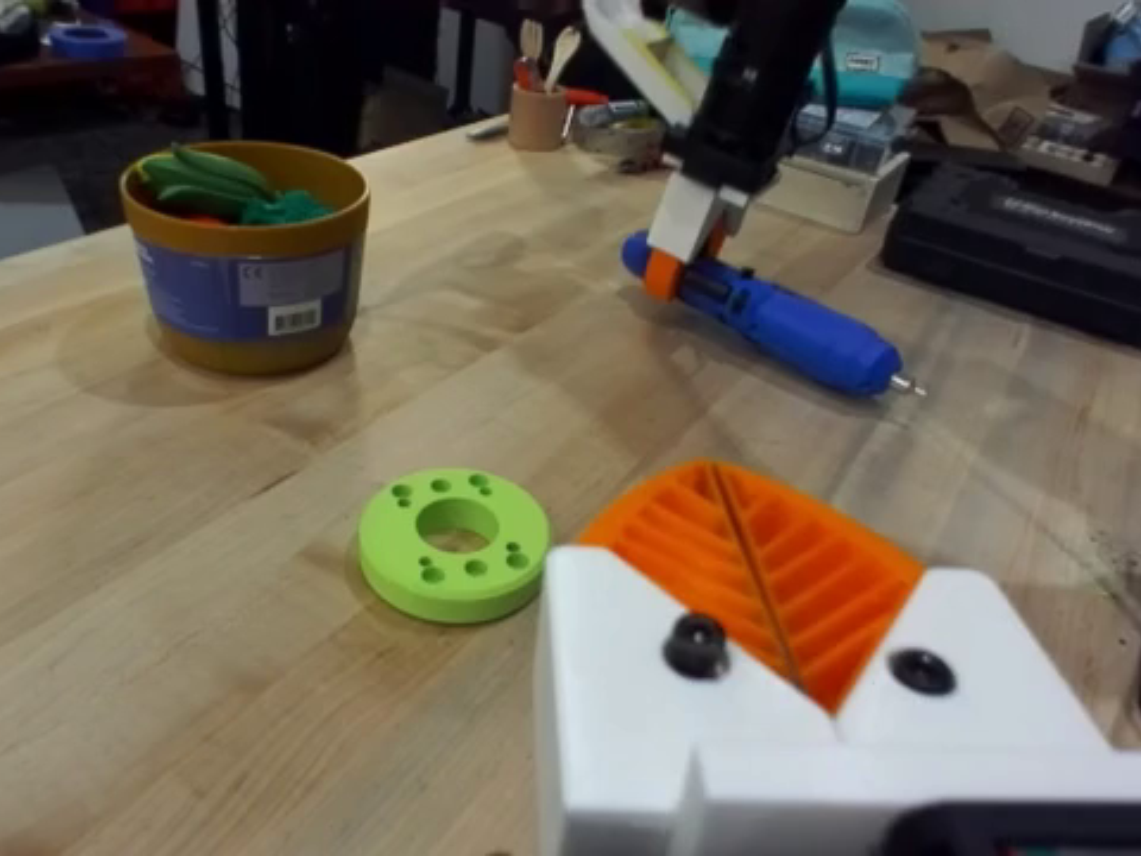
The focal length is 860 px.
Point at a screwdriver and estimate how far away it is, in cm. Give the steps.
Location: (816, 341)
Edge pixels: (683, 274), (923, 394)
Apparent size = √((923 − 683)² + (394 − 274)²) = 268 px
Actual size ≈ 17.0 cm
Depth = focal length × actual size / apparent size = 860 × 17.0 / 268 = 54.6 cm
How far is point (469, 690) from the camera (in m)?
0.337
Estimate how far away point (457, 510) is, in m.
0.399
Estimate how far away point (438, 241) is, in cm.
65.8
